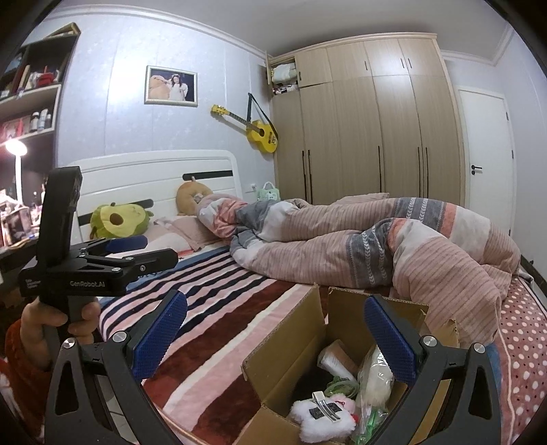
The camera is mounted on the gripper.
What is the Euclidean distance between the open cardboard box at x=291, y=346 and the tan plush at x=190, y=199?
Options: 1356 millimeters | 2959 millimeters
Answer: 1356 millimeters
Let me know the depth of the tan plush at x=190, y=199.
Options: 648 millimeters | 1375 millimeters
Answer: 1375 millimeters
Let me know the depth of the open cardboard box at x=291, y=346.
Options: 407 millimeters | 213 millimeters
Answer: 213 millimeters
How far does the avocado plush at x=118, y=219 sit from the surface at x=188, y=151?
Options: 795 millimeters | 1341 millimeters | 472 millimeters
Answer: 795 millimeters
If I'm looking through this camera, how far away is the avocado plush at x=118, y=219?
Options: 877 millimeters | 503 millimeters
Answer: 877 millimeters
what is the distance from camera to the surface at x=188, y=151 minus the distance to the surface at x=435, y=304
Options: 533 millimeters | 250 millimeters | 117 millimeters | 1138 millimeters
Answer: 1138 millimeters
